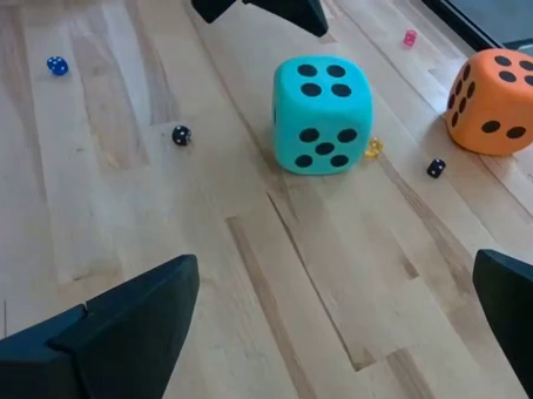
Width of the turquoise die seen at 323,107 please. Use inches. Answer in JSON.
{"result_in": 3.2}

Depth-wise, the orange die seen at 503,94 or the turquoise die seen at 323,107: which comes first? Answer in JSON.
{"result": "turquoise die"}

